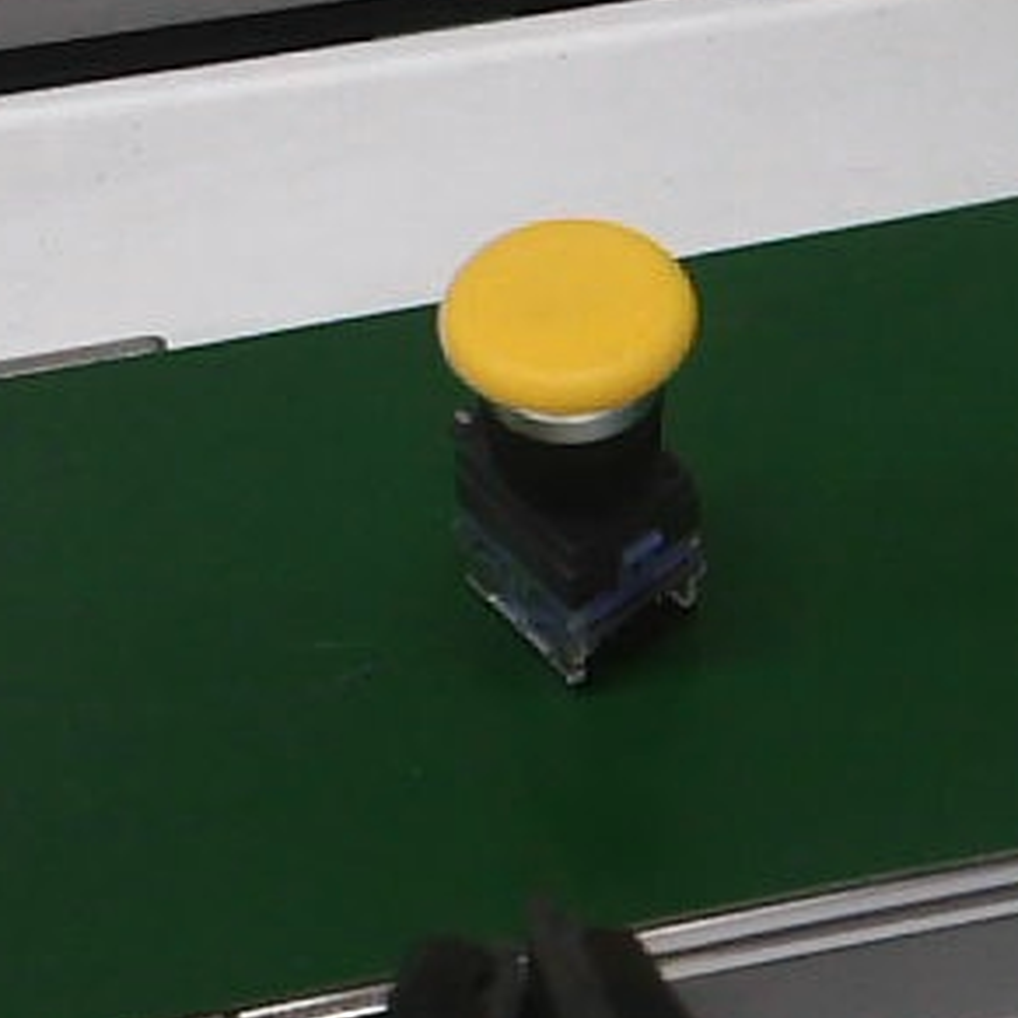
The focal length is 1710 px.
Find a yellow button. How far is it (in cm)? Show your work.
Position in the image: (568, 320)
Endpoints: (439, 318), (694, 318)
Apparent span = 694 - 439 = 255 px
Actual span: about 3.7 cm
Depth = focal length * actual span / apparent span = 1710 * 3.7 / 255 = 24.8 cm
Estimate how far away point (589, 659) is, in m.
0.303
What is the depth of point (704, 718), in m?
0.301
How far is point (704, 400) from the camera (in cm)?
34.2
